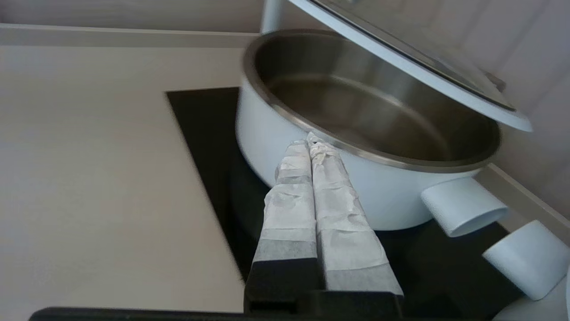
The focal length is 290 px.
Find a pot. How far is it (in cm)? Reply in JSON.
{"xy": [416, 141], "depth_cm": 44.9}
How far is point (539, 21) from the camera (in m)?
0.40
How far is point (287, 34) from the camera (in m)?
0.44
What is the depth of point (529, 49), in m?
0.41
